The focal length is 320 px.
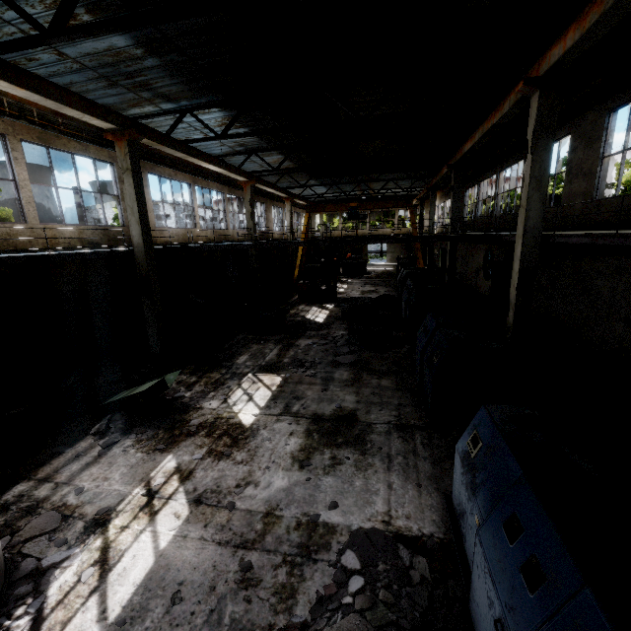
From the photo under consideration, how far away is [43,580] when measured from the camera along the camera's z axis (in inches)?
162

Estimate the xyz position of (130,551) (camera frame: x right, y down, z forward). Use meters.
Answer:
(-2.61, 3.33, 4.45)

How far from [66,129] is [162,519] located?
1347 cm

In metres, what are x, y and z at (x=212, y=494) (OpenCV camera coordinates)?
(-1.76, 3.06, 5.40)

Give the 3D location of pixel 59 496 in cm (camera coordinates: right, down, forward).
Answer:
(-446, 315, 550)

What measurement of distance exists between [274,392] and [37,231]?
9677 millimetres

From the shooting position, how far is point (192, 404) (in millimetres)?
8391

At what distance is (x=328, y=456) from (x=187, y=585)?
2971 mm

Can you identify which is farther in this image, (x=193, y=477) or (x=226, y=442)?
(x=226, y=442)

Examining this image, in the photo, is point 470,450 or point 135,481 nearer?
point 470,450

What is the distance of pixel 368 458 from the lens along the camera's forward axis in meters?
6.11

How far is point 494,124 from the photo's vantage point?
36.5ft

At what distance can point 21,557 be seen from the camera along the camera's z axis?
443cm

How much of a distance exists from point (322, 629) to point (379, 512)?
73.7 inches

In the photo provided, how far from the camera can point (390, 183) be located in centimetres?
3525

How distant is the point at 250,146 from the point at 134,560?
64.8 feet

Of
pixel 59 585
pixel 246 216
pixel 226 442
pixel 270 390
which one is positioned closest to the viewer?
pixel 59 585

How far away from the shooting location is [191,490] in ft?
18.1

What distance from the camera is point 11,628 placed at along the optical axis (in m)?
3.60

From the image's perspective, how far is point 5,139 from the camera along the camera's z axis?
9664 millimetres

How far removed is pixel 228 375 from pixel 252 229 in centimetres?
1273

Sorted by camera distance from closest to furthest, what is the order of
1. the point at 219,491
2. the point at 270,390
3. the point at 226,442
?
the point at 219,491 < the point at 226,442 < the point at 270,390
